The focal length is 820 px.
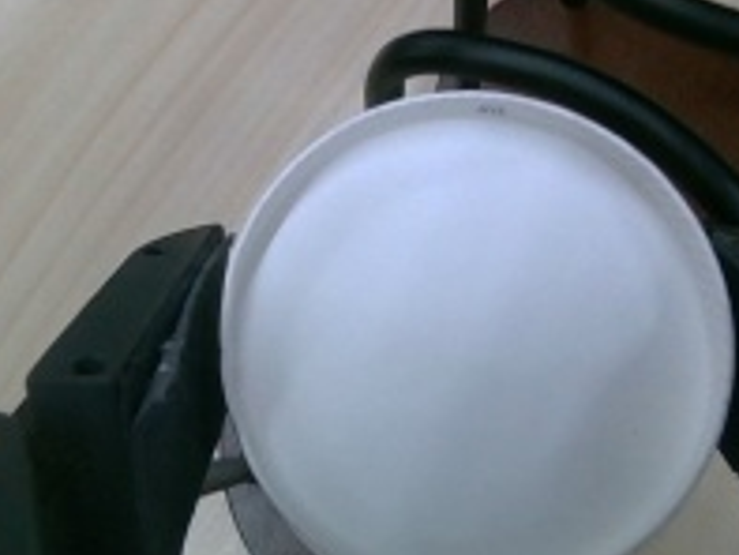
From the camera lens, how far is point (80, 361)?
73 millimetres

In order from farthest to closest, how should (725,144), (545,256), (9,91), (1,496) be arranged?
(9,91)
(725,144)
(545,256)
(1,496)

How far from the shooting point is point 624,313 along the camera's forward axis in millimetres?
81

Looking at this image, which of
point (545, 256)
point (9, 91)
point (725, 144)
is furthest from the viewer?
point (9, 91)

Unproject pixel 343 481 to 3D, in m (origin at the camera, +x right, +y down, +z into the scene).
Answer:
(-0.003, 0.020, 0.080)

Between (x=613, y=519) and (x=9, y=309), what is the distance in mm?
204

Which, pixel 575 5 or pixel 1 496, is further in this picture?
pixel 575 5

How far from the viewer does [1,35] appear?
26.1cm

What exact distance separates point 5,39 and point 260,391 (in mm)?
225

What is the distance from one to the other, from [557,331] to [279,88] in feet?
0.618

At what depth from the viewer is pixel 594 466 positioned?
0.079 meters

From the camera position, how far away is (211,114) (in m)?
0.250

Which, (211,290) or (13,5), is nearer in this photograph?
(211,290)

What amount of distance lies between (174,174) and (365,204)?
0.173 meters

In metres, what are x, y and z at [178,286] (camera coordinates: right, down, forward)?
(-0.020, 0.001, 0.086)

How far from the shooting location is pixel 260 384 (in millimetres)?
83

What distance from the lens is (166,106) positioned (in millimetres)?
252

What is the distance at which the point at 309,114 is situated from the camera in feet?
0.818

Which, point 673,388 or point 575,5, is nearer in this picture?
point 673,388

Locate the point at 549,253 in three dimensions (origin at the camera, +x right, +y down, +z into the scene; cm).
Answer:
(1.8, -0.3, 8.2)

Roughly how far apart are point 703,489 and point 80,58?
0.224 metres

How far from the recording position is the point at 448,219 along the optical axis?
83mm
